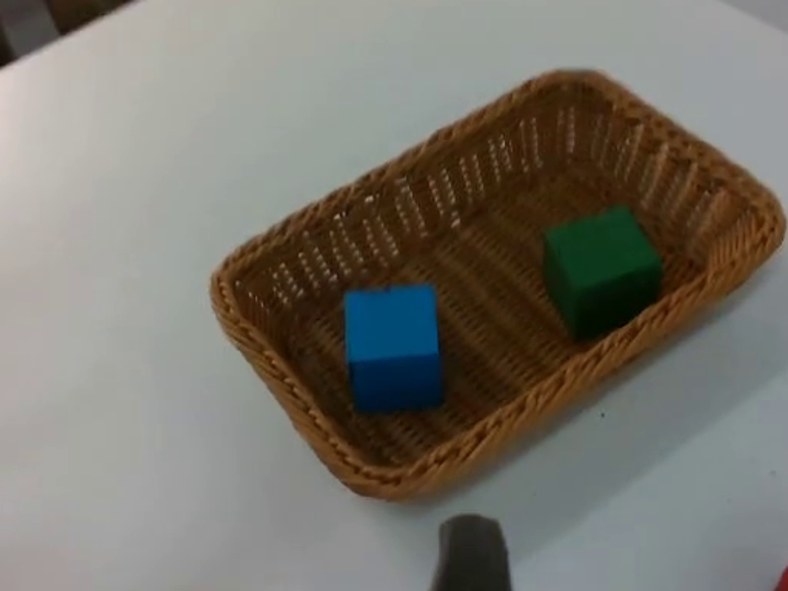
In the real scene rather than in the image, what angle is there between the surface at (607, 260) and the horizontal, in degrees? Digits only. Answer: 2
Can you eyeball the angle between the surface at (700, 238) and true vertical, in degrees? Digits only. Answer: 23
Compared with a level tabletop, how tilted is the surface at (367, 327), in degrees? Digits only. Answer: 0
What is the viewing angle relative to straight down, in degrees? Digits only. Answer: 40
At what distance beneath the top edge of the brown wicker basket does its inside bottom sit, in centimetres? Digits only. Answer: 5.8
